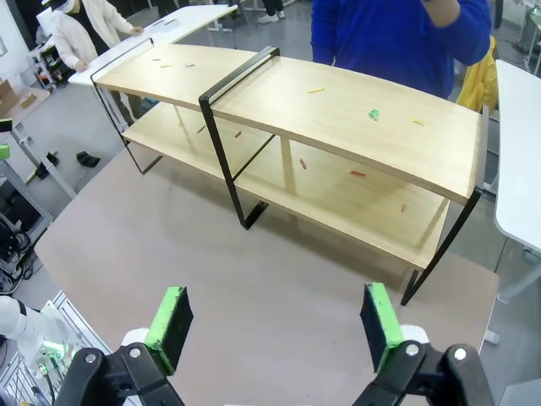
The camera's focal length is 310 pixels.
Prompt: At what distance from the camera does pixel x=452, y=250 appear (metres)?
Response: Roughly 1.416 metres from the viewpoint.

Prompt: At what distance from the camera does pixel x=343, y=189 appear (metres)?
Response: Roughly 0.554 metres from the viewpoint.

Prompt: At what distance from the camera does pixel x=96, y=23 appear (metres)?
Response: Roughly 1.453 metres from the viewpoint.

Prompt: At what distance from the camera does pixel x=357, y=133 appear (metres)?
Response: Roughly 0.381 metres from the viewpoint.

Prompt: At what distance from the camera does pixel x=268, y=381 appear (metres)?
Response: Roughly 0.517 metres from the viewpoint.

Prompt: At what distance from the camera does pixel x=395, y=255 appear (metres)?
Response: Roughly 0.462 metres from the viewpoint.

